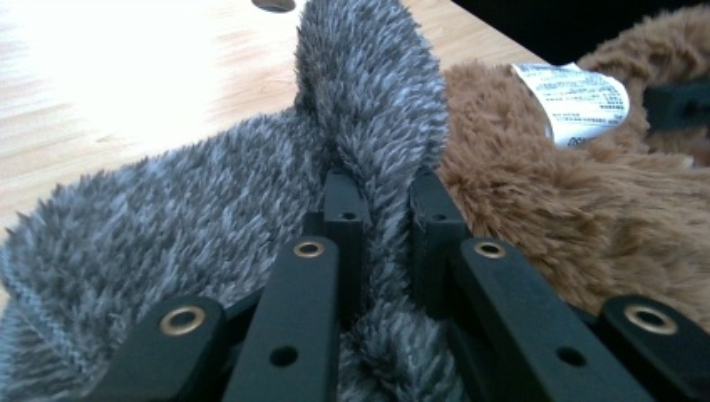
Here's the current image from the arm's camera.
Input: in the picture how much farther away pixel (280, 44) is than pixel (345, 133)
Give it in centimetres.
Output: approximately 26.1 cm
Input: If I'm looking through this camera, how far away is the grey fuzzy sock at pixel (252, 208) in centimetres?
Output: approximately 12.1 cm
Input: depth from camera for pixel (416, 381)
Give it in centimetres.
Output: approximately 8.1 cm
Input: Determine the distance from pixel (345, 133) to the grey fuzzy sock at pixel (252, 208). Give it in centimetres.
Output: approximately 4.3 cm
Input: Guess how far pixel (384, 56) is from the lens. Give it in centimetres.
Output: approximately 10.1 cm
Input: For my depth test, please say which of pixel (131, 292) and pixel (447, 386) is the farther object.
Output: pixel (131, 292)
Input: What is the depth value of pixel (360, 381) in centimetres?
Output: approximately 9.1 cm
